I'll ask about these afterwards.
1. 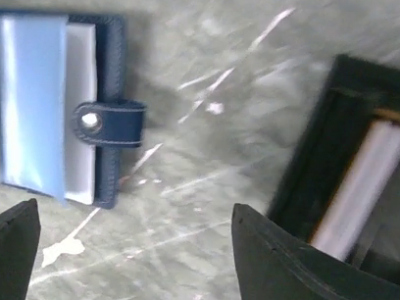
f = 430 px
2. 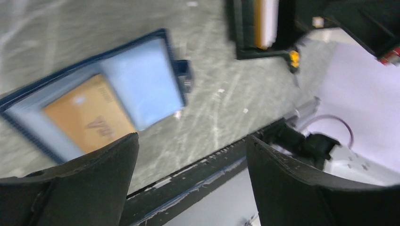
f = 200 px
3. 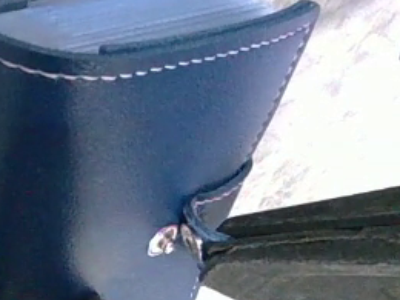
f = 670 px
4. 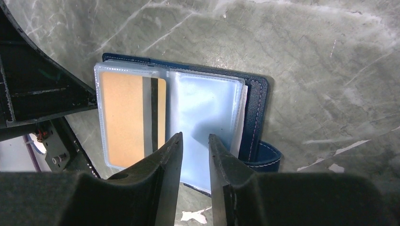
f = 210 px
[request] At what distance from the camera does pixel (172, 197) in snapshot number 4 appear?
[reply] 104 mm
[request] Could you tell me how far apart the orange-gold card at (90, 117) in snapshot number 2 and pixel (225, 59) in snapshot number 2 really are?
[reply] 203 mm
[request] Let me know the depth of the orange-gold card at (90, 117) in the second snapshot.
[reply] 186 mm
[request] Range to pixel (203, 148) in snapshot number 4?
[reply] 159 mm
